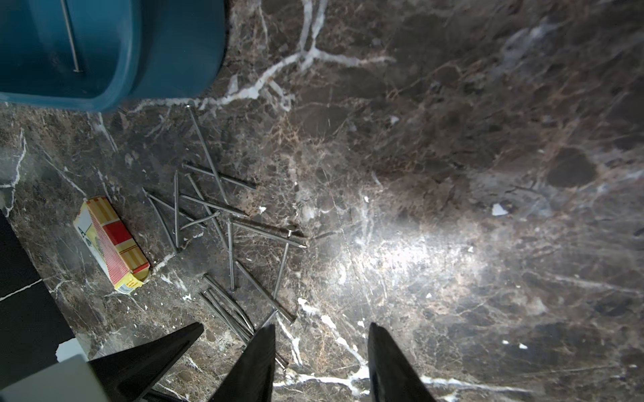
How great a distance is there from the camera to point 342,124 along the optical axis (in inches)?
5.24

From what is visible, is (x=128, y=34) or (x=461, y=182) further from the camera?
(x=461, y=182)

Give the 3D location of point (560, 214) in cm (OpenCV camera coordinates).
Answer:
(11.3, 0.3, 10.5)

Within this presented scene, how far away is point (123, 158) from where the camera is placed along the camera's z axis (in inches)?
9.09

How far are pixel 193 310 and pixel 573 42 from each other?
350mm

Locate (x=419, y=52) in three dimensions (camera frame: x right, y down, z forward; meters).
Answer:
(0.048, -0.069, 0.108)

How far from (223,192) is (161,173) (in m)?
0.08

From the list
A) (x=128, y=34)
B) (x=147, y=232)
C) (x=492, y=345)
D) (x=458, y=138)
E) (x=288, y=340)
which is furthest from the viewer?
(x=147, y=232)

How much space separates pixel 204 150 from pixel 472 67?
18.2 centimetres

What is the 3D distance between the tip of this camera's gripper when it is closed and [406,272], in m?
0.07

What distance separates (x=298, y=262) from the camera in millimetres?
178

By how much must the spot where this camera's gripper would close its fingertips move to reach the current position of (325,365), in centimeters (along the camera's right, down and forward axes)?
(0.5, 8.2, 10.6)

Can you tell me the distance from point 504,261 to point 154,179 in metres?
0.28

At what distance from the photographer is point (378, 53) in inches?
4.54

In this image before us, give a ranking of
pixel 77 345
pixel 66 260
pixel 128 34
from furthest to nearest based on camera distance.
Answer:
pixel 77 345, pixel 66 260, pixel 128 34

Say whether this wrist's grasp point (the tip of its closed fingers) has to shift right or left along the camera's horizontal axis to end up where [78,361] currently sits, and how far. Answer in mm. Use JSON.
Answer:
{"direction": "left", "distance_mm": 96}

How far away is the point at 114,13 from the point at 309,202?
0.21 m

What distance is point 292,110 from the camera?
0.469 ft

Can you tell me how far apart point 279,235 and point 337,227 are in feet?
0.16

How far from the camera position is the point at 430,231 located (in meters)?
0.13

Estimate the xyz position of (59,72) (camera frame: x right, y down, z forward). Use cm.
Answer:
(-25.0, -12.1, 21.7)

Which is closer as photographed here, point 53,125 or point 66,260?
point 53,125

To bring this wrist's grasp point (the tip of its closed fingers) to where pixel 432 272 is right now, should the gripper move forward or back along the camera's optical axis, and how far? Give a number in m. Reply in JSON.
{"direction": "forward", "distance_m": 0.042}

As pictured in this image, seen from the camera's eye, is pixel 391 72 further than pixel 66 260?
No

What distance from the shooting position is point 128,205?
25.4 centimetres

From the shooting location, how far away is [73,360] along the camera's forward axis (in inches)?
3.48

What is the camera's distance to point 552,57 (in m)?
0.09
